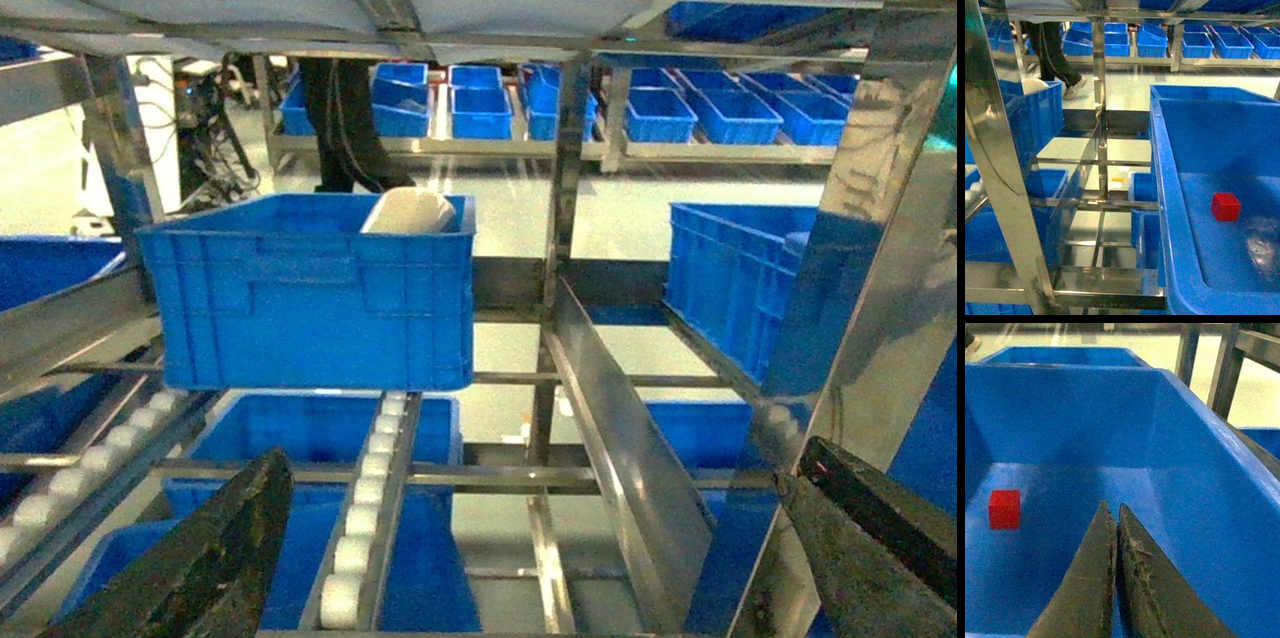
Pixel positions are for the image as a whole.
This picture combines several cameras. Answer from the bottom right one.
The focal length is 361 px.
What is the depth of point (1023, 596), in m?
0.357
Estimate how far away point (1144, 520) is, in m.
0.474
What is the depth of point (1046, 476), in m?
0.575
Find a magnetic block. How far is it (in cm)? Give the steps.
Pixel: (1005, 508)
Endpoints: (1004, 489), (1004, 529)
Size in the image = 529 − 489 = 40 px
True size ≈ 4.9 cm
Depth = focal length × true size ÷ size in the image = 361 × 4.9 ÷ 40 = 44.2 cm
